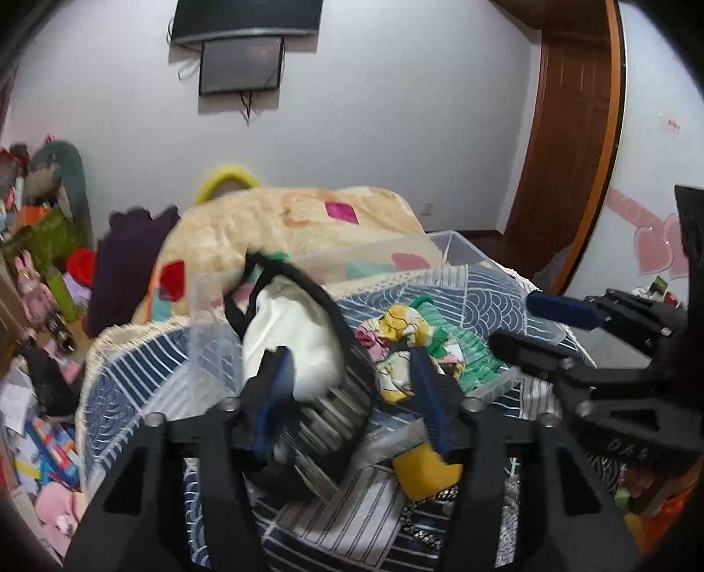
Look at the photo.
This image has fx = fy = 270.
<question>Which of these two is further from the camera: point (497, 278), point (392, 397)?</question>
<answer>point (497, 278)</answer>
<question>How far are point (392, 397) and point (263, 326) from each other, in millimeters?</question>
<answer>approx. 97 millimeters</answer>
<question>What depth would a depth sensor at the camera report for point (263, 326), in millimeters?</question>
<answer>approx. 136 millimeters</answer>
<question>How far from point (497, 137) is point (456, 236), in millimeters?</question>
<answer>approx. 2001 millimeters</answer>
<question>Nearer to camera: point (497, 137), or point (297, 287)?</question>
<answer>point (297, 287)</answer>
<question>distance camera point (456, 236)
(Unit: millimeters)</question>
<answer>approx. 266 millimeters</answer>
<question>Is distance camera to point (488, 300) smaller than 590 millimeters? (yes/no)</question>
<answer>yes</answer>
